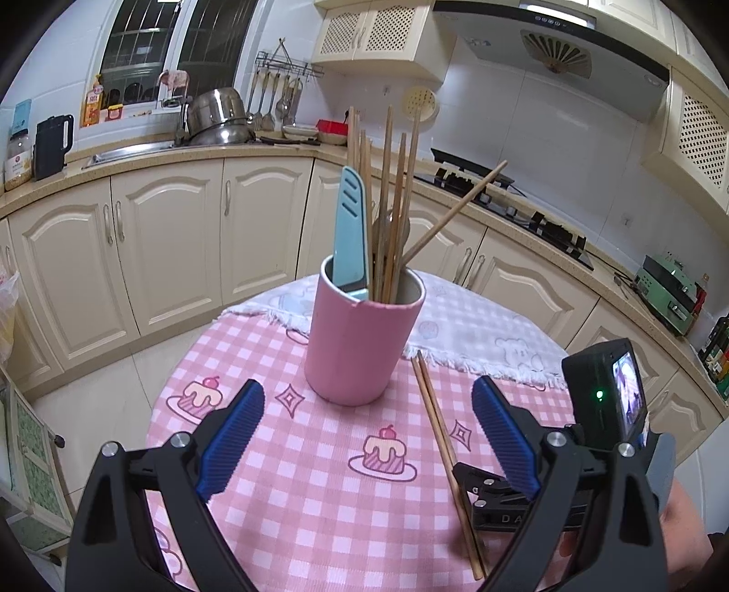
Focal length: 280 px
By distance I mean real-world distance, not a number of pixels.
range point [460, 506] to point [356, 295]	193mm
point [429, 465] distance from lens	201mm
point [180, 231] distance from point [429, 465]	1048mm
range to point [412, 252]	229mm
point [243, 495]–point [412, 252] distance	229mm
